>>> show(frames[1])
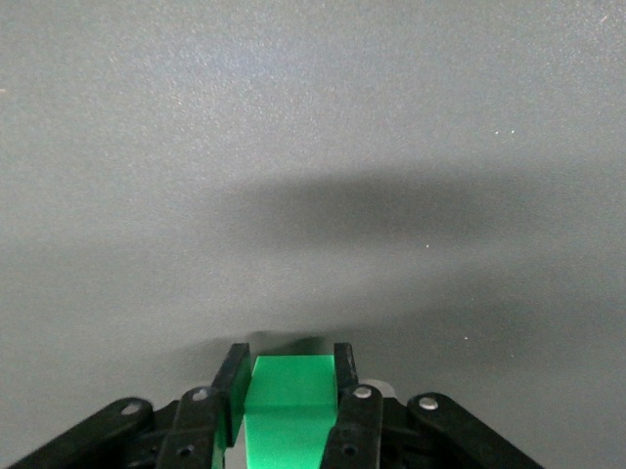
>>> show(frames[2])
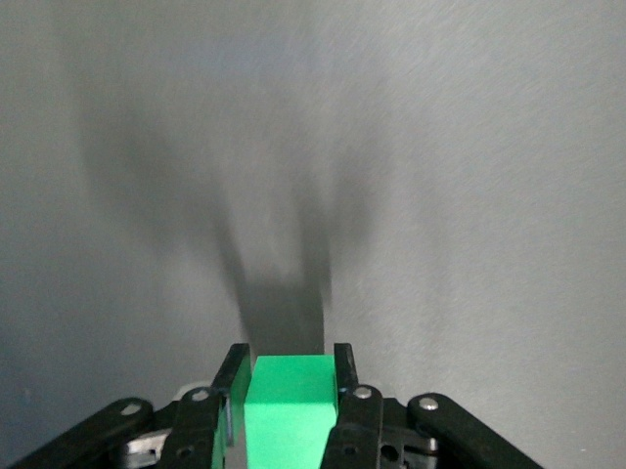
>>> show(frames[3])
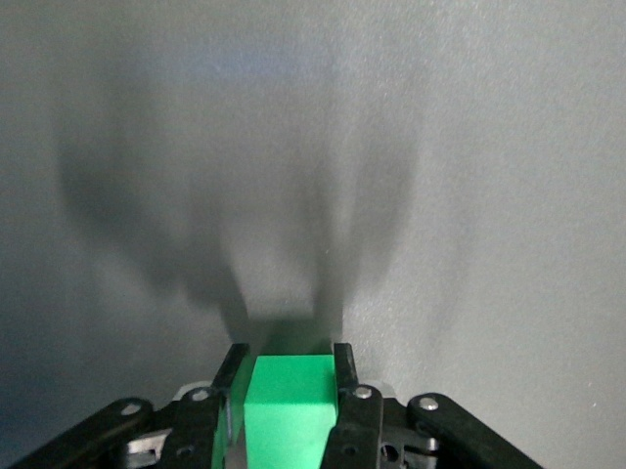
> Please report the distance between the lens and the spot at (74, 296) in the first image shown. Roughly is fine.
6 inches.
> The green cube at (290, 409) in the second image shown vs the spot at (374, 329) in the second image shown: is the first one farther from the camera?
No.
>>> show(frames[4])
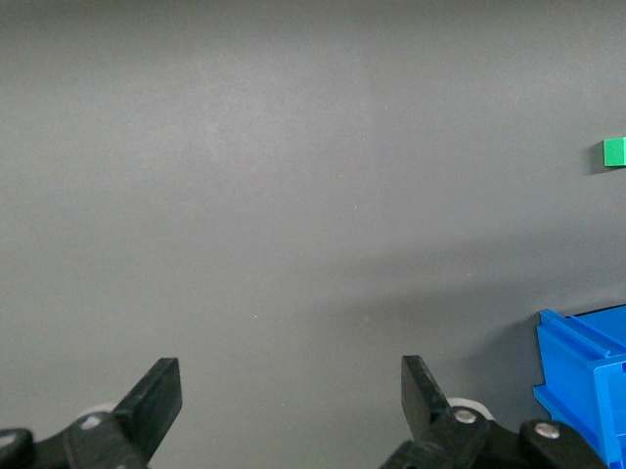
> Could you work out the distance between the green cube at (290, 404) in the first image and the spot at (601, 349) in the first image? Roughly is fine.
5 inches.
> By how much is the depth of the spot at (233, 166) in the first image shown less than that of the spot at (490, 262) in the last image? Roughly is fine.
15 inches.
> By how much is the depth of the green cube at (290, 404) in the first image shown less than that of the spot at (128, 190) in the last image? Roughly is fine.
15 inches.
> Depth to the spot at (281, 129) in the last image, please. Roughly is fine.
20 inches.
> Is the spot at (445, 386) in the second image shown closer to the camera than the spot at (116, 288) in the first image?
No.
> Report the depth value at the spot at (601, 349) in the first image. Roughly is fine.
6 inches.
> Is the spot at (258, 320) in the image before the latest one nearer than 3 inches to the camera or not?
No.
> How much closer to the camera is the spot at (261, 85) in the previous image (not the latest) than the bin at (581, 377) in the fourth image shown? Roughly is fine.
12 inches.
